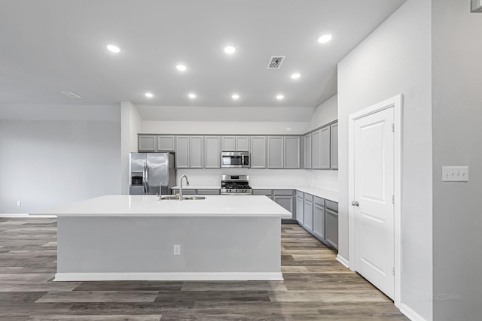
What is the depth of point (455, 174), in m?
1.97
